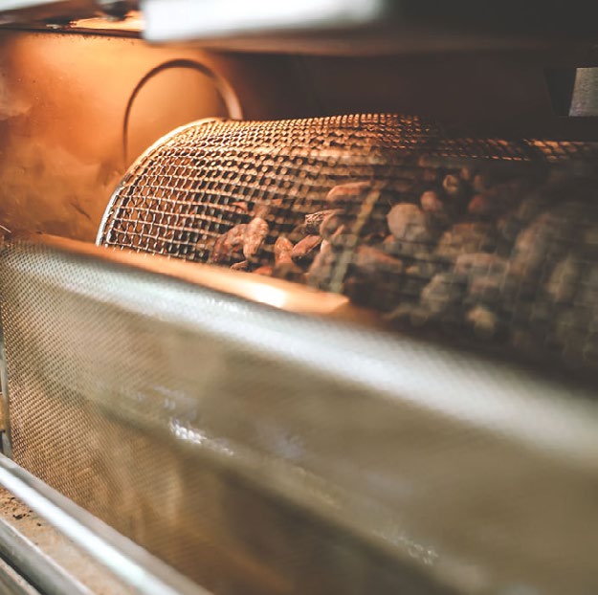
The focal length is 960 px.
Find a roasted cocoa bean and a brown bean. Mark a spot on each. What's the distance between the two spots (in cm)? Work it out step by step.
Roasted cocoa bean: pixel (466, 240), depth ~ 37.3 cm
Brown bean: pixel (376, 262), depth ~ 38.0 cm
Gap in the image plane ~ 3.5 cm
Depth gap = 38.0 - 37.3 = 0.7 cm
Distance = sqrt(gap in the image plane**2 + depth gap**2) = sqrt(3.5**2 + 0.7**2) = 3.6 cm
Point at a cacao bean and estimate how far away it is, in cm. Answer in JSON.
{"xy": [254, 237], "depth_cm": 44.9}
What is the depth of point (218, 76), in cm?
61.0
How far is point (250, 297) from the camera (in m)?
0.354
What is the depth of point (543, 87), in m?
0.521
